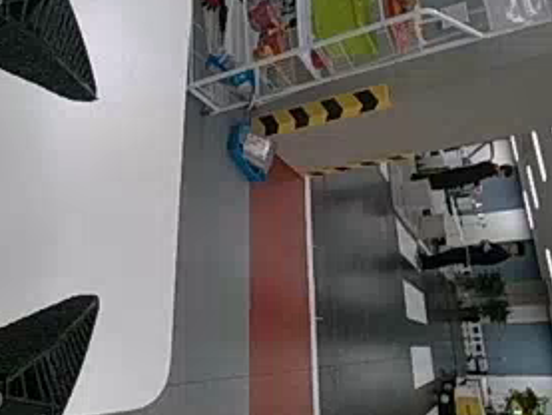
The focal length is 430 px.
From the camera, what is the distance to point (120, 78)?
428 millimetres

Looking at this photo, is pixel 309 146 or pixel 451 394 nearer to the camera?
pixel 309 146

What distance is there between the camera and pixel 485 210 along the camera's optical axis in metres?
10.86

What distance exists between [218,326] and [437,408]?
673.4cm

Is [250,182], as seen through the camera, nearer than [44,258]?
No

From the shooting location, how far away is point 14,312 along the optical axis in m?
0.30

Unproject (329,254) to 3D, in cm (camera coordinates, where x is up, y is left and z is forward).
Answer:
(-37.9, -43.2, 354.5)

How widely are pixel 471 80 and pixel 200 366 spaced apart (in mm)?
1800

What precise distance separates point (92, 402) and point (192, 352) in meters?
1.49

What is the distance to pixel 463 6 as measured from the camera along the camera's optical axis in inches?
83.54

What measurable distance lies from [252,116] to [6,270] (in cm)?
229.0

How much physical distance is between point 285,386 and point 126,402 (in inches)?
89.23

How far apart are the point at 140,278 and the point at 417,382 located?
6519mm

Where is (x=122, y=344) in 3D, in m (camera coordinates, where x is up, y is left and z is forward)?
(-0.121, 0.136, 0.381)

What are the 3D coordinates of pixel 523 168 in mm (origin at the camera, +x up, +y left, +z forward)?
(928, -5860, 10372)

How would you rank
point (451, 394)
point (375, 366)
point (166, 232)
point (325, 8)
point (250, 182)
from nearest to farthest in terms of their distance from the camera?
point (166, 232)
point (325, 8)
point (250, 182)
point (375, 366)
point (451, 394)

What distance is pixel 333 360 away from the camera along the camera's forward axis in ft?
10.67

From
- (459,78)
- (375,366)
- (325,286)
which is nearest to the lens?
(459,78)

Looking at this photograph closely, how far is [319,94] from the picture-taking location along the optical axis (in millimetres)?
2336

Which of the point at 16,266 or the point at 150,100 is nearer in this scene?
the point at 16,266

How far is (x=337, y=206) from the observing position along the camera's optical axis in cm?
400.1

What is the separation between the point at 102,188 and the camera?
38.7 centimetres

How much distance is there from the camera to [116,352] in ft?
1.23
